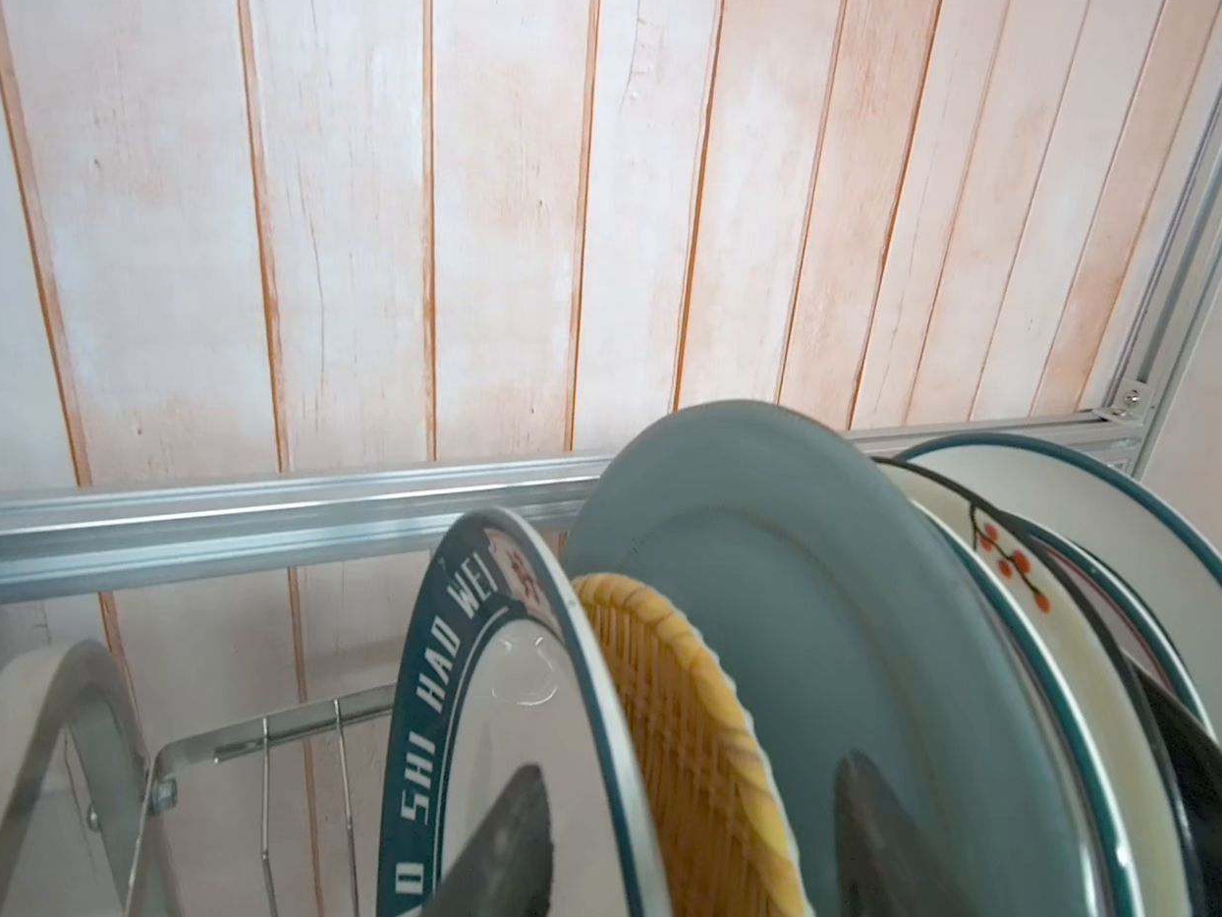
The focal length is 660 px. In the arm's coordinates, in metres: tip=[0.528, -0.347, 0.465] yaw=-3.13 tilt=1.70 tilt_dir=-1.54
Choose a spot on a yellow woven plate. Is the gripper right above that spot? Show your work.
Yellow woven plate: pixel (732, 861)
Spot straight below the gripper: (683, 850)
Offset right in the image: about 0.014 m
Offset up in the image: about 0.025 m
Image right, in the arm's axes = (cos(yaw), sin(yaw)) = (cos(-3.13), sin(-3.13)) = (-1.000, -0.012)
Image up, in the arm's axes = (-sin(yaw), cos(yaw)) = (0.012, -1.000)
Move = offset right * image right + offset up * image up = 0.014 * (-1.000, -0.012) + 0.025 * (0.012, -1.000) = (-0.014, -0.025) m
New position = tip + move = (0.528, -0.347) + (-0.014, -0.025) = (0.514, -0.372) m
Length of the move = sqrt((-0.014)^2 + (-0.025)^2) = 0.029 m
Lined up (within 0.02 m)? 0.029 >= 0.02, so no
